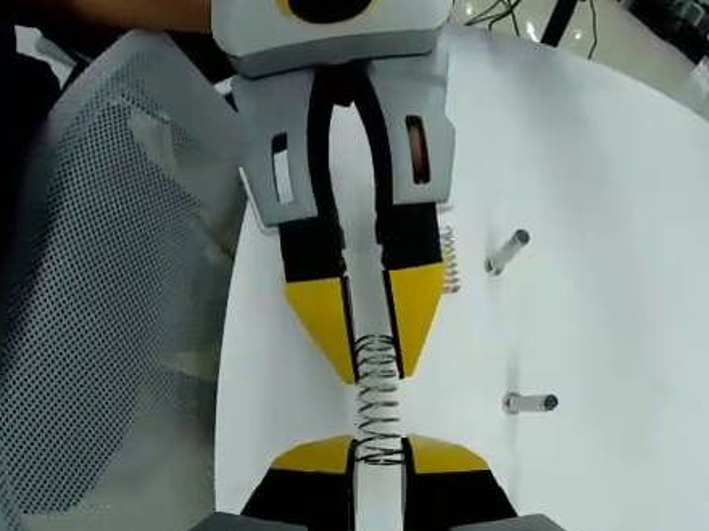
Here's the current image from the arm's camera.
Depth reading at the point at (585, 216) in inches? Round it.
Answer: 11 in
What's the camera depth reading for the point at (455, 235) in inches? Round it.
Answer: 11 in
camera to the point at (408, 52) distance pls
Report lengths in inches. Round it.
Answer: 4 in
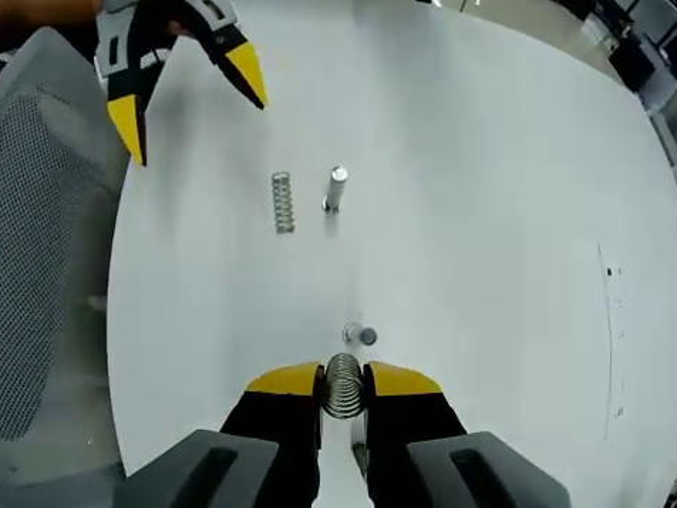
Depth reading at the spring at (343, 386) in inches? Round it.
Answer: 4 in
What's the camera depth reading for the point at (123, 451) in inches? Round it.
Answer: 7 in
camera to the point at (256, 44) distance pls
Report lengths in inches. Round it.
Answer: 12 in
